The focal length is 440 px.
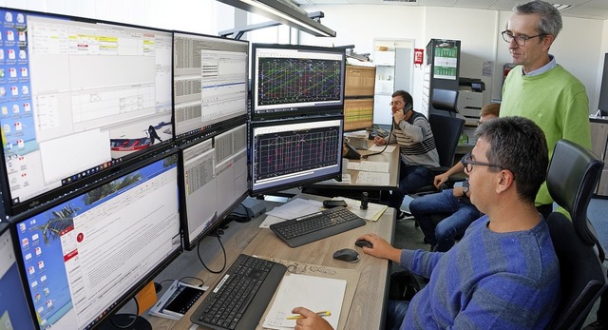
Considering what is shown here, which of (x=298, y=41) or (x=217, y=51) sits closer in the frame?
(x=217, y=51)

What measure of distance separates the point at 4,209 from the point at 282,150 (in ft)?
3.96

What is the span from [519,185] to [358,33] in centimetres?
789

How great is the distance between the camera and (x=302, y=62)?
192 centimetres

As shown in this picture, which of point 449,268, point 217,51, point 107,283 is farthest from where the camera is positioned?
point 217,51

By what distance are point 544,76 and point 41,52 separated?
81.9 inches

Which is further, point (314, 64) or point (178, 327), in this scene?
point (314, 64)

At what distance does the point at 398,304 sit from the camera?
63.8 inches

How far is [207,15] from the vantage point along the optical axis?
4.17 metres

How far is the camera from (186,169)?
1309 mm

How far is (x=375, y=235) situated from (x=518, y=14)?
4.20 feet

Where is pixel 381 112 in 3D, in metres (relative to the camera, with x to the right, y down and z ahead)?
(1.57, -1.06, 8.89)

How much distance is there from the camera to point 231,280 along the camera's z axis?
1.32m

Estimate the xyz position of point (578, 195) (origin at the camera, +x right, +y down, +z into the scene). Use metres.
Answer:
(0.72, 0.08, 1.15)

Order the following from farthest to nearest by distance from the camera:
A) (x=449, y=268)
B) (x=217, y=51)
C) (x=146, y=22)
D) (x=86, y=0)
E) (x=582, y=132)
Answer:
(x=146, y=22) > (x=86, y=0) > (x=582, y=132) > (x=217, y=51) > (x=449, y=268)

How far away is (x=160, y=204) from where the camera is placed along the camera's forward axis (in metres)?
1.19

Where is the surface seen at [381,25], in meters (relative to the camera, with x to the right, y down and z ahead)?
(1.51, -2.72, 8.53)

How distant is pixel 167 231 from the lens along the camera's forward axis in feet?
4.10

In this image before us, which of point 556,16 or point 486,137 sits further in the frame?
point 556,16

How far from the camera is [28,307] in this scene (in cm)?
79

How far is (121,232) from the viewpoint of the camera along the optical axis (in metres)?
1.03

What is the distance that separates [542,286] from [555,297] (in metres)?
0.08

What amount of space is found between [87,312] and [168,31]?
73 centimetres
